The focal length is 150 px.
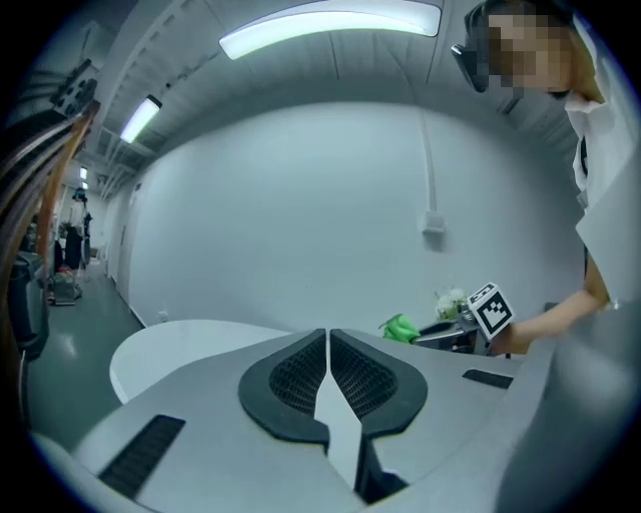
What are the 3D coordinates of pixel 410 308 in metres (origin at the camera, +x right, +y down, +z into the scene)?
(0.362, 0.219, 0.571)

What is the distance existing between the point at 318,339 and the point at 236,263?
2.642 ft

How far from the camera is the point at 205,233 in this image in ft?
2.701

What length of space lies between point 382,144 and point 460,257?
0.671m

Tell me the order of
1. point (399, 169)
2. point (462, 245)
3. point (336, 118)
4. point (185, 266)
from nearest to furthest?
point (462, 245) < point (399, 169) < point (336, 118) < point (185, 266)

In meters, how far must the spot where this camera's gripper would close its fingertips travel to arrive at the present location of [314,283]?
0.558

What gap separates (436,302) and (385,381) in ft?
2.240

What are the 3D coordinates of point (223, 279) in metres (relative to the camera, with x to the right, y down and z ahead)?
(-0.566, 0.128, 0.760)

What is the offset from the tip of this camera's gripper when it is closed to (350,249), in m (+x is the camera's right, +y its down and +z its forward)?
(0.104, -0.081, 0.536)

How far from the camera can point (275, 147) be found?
0.778 m

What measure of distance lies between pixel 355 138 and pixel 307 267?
0.723 meters

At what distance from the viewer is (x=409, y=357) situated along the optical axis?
0.066 metres

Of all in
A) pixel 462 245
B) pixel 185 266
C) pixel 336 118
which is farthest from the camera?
pixel 185 266

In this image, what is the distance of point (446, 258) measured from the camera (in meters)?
0.559

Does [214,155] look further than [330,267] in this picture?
Yes

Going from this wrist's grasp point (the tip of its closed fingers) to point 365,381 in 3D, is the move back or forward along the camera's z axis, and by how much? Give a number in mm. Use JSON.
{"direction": "back", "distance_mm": 41}

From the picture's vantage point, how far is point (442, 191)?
583 mm

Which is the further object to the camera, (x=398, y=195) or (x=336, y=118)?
(x=336, y=118)

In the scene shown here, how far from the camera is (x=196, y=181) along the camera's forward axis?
2.978 ft

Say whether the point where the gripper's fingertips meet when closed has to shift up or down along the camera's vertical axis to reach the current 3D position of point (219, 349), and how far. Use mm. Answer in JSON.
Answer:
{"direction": "down", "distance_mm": 250}

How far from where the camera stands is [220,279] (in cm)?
76.5

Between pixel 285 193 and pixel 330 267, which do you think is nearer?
pixel 330 267

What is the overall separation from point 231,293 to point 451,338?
90.8cm

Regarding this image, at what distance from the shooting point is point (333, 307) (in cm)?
63.7

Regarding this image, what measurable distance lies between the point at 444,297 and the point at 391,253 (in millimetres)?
267

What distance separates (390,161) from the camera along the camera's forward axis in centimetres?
64.3

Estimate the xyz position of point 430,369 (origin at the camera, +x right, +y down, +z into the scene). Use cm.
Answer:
(5.0, 5.3, 5.3)
